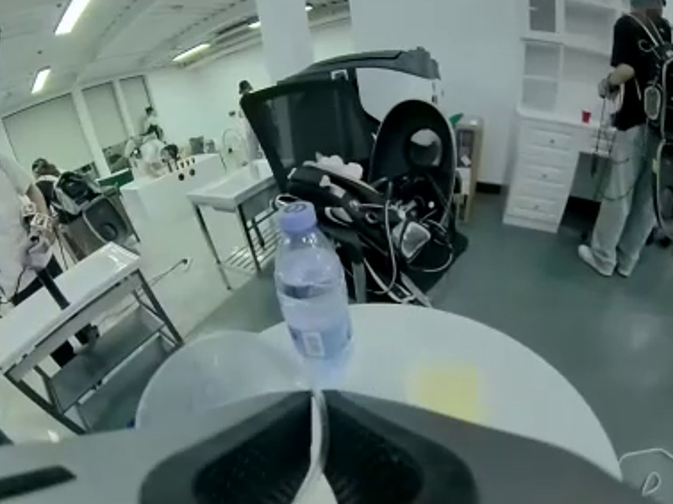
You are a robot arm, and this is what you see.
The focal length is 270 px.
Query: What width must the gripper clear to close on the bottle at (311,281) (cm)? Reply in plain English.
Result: The bottle at (311,281) is approximately 6.1 cm in width.
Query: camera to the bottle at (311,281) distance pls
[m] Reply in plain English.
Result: Looking through the camera, the bottle at (311,281) is about 0.228 m away.
